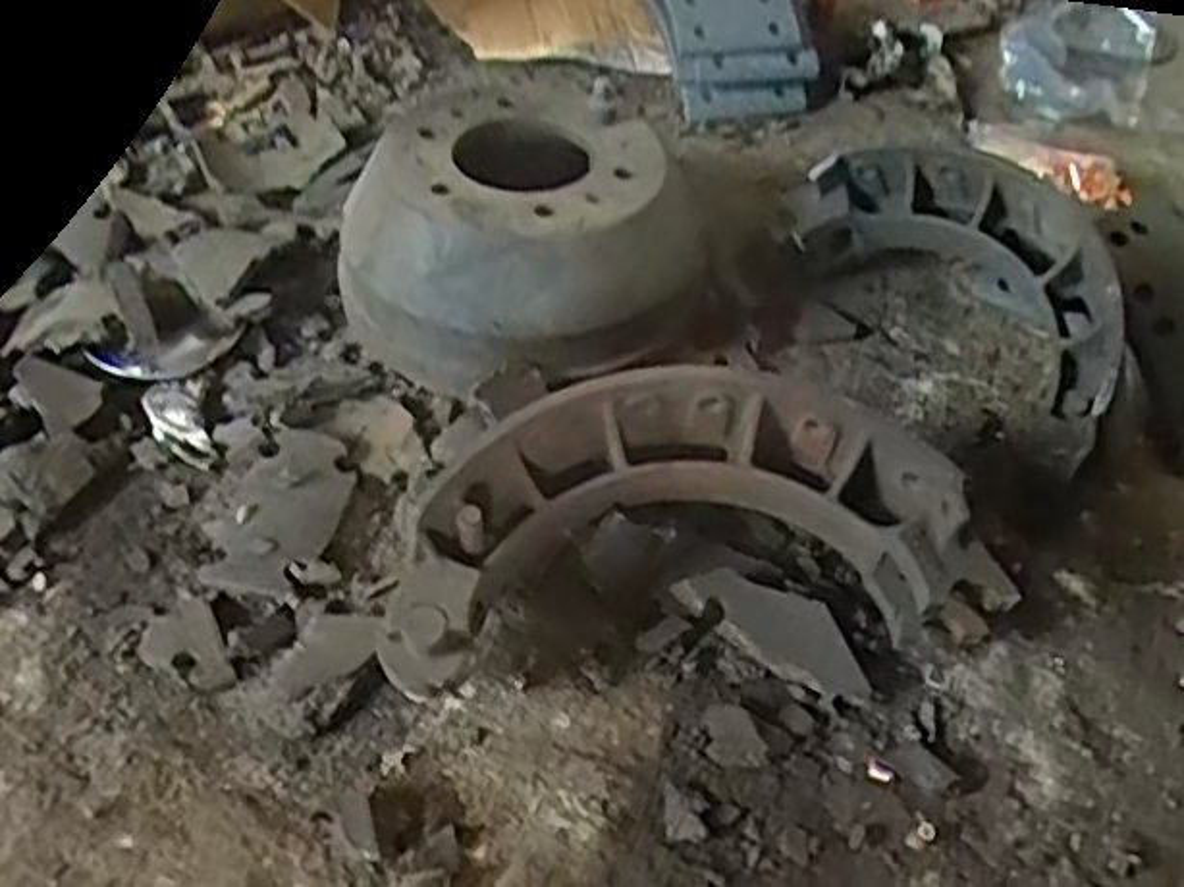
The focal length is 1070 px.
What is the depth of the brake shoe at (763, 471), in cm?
65.2
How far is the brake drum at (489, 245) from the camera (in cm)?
84.2
